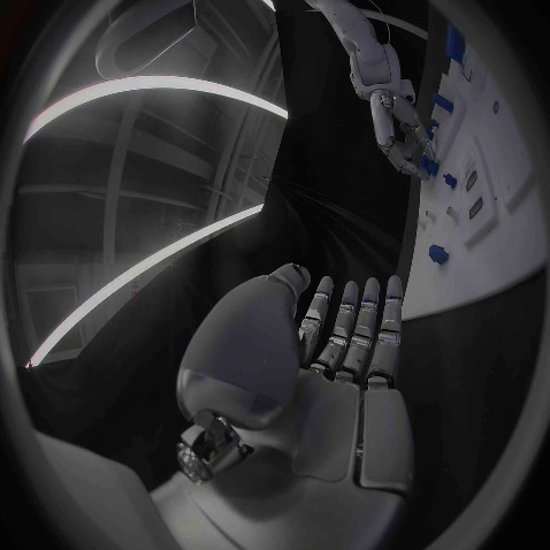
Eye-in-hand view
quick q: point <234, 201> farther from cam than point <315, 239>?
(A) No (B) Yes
B

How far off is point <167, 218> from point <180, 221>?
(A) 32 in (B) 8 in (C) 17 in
B

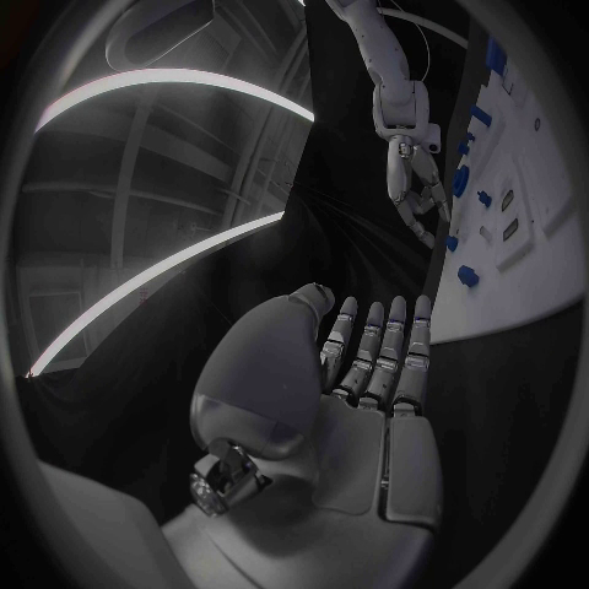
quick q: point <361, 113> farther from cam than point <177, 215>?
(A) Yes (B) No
B

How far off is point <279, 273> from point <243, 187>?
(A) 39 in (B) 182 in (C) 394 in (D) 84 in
D

